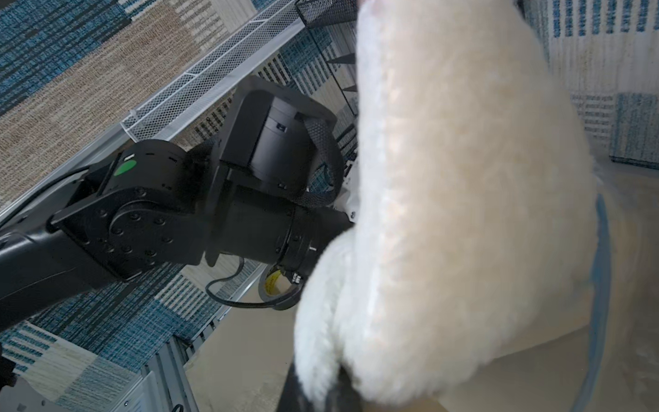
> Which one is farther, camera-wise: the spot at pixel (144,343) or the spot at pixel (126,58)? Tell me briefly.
The spot at pixel (144,343), it's more distant.
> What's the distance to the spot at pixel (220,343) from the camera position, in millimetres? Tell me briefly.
Around 652 mm.
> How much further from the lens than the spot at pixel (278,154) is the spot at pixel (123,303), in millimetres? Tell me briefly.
Just about 435 mm.
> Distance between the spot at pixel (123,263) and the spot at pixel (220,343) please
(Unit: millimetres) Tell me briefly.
My estimate is 518 mm.
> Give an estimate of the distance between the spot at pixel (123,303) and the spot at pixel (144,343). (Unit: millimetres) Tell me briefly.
Roughly 113 mm.
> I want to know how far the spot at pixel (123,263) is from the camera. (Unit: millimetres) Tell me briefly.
It's roughly 196 mm from the lens.
